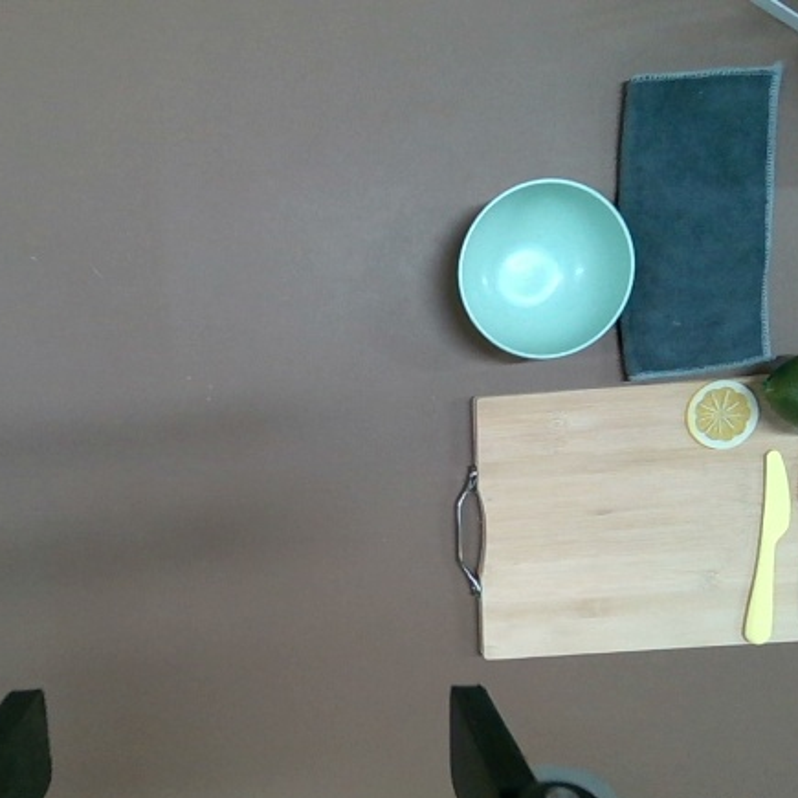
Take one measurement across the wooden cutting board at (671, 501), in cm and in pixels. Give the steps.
Physical size ≈ 23.6 cm
Opposite edges: (665, 383), (680, 647)
Size in pixels = √((680 − 665)² + (647 − 383)²) = 264 px
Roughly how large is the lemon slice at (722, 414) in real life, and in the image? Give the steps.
Physical size ≈ 5.9 cm
Opposite edges: (687, 414), (758, 414)
Size in pixels = 758 − 687 = 71 px
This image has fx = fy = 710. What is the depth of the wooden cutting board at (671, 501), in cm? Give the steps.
Depth = focal length × physical size / size in pixels = 710 × 23.6 / 264 = 63.5 cm
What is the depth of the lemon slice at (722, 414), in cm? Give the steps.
Depth = focal length × physical size / size in pixels = 710 × 5.9 / 71 = 59.0 cm
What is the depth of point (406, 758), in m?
0.66
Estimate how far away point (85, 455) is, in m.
0.61
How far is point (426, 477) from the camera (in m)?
0.61
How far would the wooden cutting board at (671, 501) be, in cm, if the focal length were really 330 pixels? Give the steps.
Depth = focal length × physical size / size in pixels = 330 × 23.6 / 264 = 29.5 cm
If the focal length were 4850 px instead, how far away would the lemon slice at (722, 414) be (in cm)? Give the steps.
Depth = focal length × physical size / size in pixels = 4850 × 5.9 / 71 = 403.0 cm
